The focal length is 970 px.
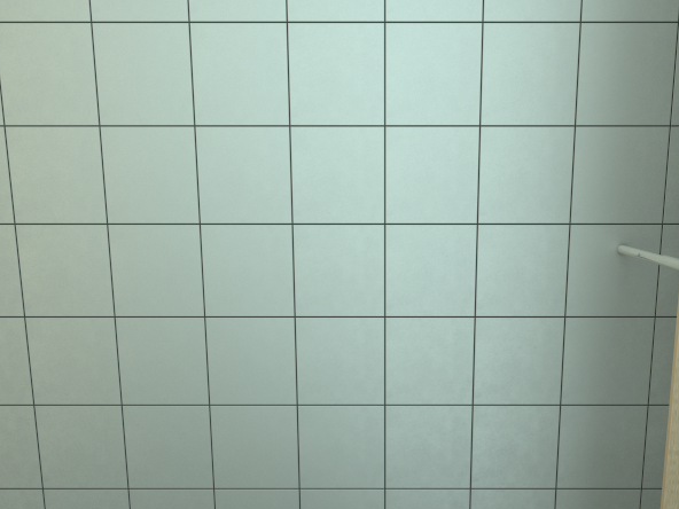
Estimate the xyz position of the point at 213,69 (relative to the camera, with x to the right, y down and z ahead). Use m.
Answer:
(-0.41, -0.59, 3.50)

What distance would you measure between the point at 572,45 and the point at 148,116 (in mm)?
1441

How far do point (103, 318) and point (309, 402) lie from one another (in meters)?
0.79

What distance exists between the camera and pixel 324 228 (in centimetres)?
352

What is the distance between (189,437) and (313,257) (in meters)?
0.81

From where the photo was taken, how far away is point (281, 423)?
11.7 ft

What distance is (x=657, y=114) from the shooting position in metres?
3.44

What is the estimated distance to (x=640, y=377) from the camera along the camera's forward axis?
3499 millimetres

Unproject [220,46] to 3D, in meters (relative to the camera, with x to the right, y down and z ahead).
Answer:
(-0.39, -0.67, 3.49)

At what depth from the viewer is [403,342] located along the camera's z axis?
11.6 feet

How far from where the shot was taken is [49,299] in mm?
3579

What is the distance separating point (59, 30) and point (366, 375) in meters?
1.54

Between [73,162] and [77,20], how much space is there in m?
0.45

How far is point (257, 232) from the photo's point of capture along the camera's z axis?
3.53 m

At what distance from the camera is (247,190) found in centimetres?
352

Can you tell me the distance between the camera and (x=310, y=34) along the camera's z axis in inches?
137

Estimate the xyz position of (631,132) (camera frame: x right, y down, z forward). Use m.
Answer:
(1.00, -0.40, 3.45)

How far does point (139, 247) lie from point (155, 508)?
0.97m
